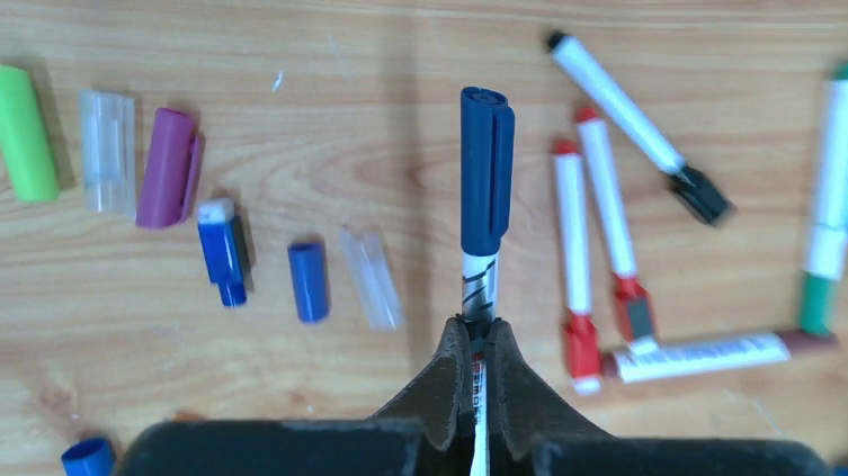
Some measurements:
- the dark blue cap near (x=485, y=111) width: 12 mm
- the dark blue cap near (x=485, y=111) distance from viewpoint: 112 mm
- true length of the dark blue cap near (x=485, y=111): 41 mm
